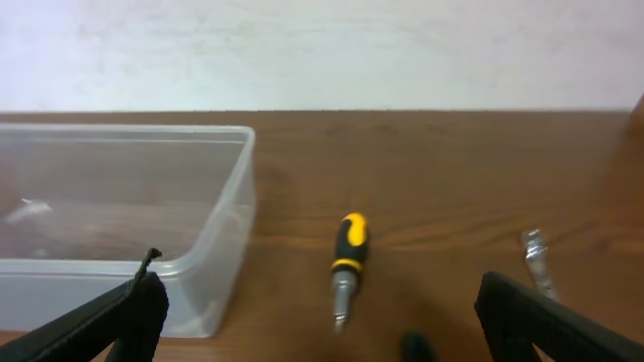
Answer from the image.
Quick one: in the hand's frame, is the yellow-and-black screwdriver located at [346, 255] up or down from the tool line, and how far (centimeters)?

down 11.1

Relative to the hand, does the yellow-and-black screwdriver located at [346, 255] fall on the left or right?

right

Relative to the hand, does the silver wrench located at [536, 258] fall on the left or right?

right

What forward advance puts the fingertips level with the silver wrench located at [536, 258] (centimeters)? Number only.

18.4

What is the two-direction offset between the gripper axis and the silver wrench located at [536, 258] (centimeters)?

right 21.0, then down 12.9

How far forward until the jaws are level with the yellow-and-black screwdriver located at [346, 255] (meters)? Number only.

0.164

